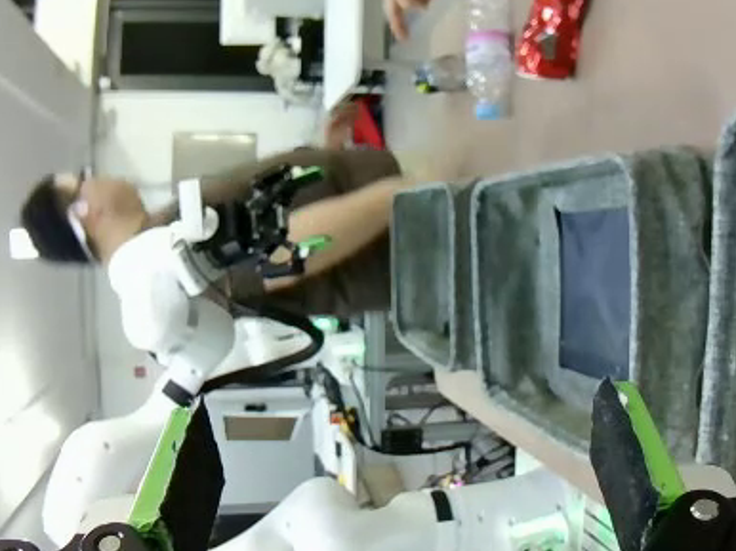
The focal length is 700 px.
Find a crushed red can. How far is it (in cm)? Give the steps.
Position in the image: (548, 48)
Opposite edges: (530, 9), (583, 20)
Span in pixels = √((583 - 530)² + (20 - 9)²) = 54 px
True span ≈ 5.1 cm
Depth = focal length · true span / span in pixels = 700 · 5.1 / 54 = 66.1 cm
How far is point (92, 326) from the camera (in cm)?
537.2
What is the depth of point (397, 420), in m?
2.496
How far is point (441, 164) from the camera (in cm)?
108.2
